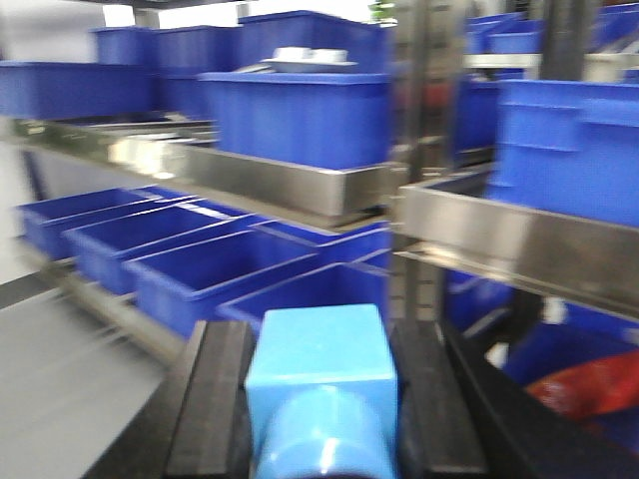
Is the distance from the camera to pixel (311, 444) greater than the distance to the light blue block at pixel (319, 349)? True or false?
False.
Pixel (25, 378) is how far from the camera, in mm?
1747 mm.
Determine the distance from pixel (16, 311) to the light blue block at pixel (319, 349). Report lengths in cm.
249.5 cm.
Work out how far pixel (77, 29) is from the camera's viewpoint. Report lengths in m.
2.097 m.
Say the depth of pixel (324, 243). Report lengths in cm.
154.5 cm.
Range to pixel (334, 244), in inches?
61.0 in.
